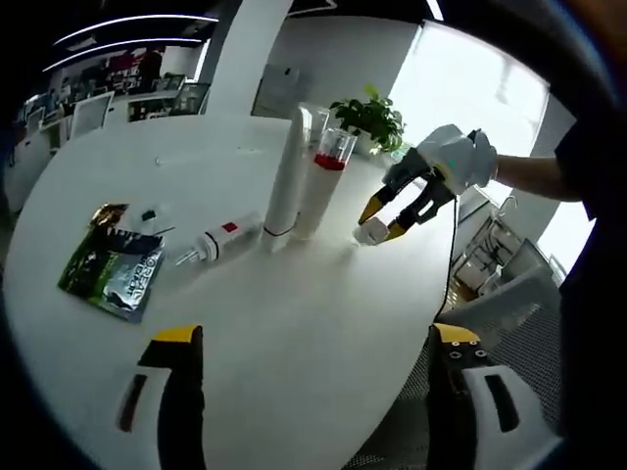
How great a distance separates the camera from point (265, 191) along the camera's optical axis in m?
0.38

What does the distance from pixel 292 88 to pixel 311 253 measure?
10.955ft

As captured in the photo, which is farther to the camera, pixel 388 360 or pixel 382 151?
pixel 382 151

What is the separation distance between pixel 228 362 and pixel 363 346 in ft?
0.47

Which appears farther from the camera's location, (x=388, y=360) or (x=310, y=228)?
(x=310, y=228)

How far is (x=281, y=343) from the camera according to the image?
17.9 cm

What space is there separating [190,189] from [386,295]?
366mm

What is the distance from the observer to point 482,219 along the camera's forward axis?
5.481 feet

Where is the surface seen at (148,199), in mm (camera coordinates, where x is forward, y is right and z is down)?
(253, -279, -59)

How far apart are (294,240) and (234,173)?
222 mm

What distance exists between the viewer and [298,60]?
242.1cm

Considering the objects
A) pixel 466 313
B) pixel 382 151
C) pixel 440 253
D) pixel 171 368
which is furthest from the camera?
pixel 382 151

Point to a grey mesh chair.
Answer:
[509,304]

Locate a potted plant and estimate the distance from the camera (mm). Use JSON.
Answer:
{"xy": [370, 116], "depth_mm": 823}

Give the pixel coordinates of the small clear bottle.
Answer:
[369, 231]

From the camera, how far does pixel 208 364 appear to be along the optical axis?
136mm

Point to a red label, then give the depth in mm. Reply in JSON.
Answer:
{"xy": [229, 226], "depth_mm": 237}

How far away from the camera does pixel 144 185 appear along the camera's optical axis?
274 mm

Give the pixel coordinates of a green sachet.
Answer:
(110, 270)

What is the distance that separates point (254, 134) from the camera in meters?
0.67

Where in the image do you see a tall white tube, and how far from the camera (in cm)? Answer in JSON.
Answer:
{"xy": [284, 176], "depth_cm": 20.3}

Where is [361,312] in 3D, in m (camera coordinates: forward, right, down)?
(0.240, 0.054, 0.096)

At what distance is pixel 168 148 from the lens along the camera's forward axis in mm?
407
